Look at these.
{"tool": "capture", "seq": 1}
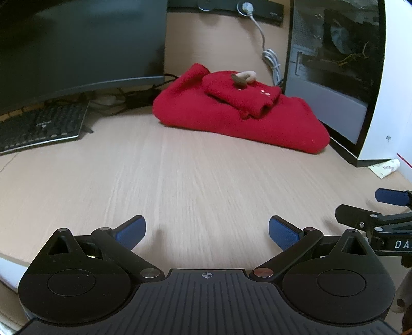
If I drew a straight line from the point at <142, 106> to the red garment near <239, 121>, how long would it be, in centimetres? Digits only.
30.0
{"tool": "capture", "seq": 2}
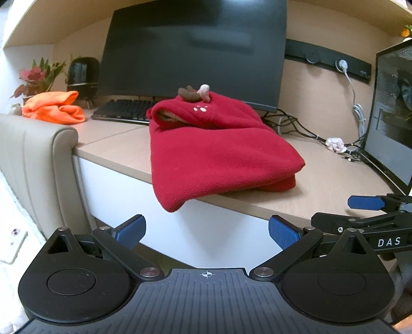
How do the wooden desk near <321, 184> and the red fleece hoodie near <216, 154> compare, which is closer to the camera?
red fleece hoodie
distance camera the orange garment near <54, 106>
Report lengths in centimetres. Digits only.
42.7
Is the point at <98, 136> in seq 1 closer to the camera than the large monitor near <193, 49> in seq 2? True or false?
true
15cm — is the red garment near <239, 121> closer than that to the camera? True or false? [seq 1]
false
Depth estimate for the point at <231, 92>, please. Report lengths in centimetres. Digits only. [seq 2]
49.5
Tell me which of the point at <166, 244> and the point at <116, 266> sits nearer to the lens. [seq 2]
point at <116, 266>
